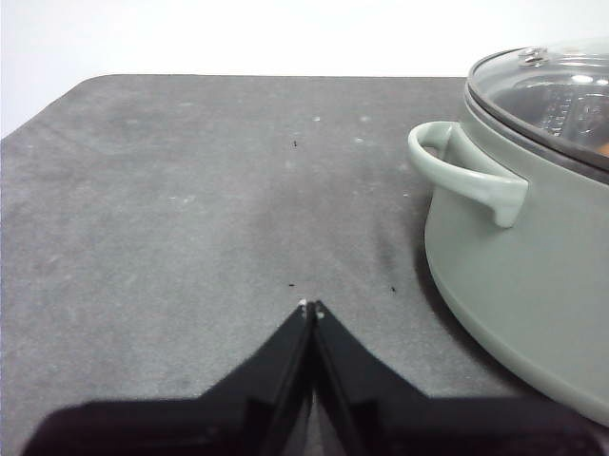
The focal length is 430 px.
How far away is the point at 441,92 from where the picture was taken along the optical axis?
655 millimetres

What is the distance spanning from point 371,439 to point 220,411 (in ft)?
0.070

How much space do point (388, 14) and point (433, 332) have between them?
57.0 centimetres

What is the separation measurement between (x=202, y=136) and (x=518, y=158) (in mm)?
406

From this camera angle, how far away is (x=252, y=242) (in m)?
0.352

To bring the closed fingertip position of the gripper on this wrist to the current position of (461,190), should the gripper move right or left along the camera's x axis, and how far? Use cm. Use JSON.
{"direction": "right", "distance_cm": 6.9}

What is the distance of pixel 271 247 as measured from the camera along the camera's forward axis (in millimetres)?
347

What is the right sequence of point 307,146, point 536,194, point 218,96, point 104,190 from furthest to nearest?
point 218,96 > point 307,146 > point 104,190 > point 536,194

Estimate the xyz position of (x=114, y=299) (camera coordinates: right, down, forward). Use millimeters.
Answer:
(-135, 49, 298)

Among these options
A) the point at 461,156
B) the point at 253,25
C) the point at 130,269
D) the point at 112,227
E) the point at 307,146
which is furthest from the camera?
the point at 253,25

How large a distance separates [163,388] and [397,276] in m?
0.174

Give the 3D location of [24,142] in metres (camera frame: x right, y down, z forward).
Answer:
(-0.334, -0.100, 0.504)

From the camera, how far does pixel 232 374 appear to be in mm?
88

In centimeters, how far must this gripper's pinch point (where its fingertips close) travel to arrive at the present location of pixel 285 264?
19.8

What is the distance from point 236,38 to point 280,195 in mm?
407

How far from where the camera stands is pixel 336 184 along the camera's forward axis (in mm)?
429

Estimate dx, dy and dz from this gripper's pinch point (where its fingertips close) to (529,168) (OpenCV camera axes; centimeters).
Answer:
(9.5, -5.3, 5.7)

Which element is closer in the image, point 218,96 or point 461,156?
point 461,156

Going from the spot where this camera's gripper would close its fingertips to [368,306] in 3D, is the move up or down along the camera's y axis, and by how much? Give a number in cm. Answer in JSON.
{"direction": "down", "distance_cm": 2.6}

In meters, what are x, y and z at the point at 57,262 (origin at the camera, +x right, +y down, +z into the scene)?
(-0.193, 0.026, 0.329)

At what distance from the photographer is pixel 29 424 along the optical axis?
0.225 metres

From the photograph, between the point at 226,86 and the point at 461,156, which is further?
the point at 226,86

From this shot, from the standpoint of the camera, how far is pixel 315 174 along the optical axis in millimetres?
447

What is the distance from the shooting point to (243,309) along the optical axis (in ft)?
0.958

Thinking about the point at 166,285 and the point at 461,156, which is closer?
the point at 461,156

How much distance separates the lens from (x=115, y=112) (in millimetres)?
585

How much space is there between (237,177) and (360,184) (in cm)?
12.5
